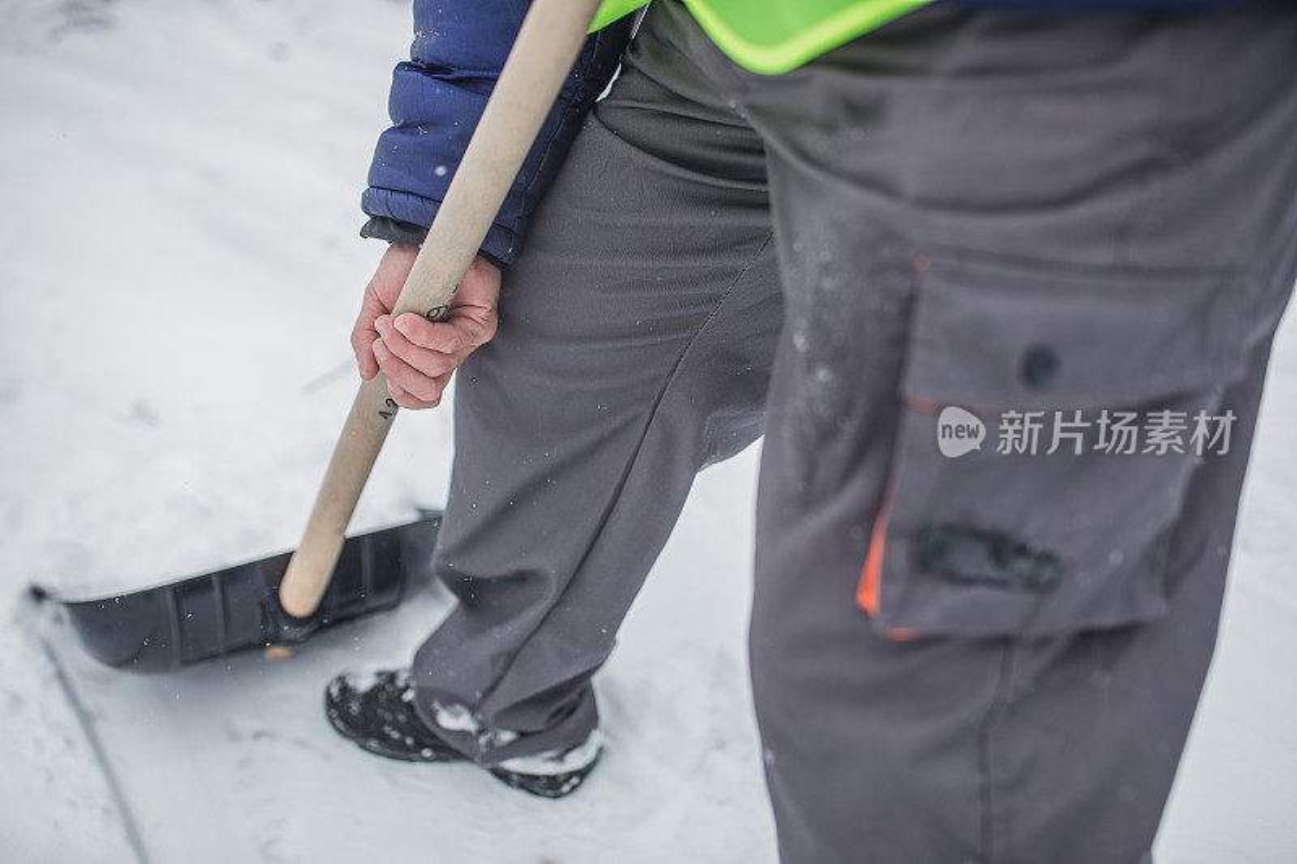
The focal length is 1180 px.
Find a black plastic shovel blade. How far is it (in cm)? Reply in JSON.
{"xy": [248, 602], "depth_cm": 120.6}
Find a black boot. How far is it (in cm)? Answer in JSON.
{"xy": [415, 741], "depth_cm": 120.5}
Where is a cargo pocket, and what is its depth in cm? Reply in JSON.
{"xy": [1078, 462], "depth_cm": 66.1}
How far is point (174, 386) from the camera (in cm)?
154.6
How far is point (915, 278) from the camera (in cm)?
64.6
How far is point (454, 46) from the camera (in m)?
0.939
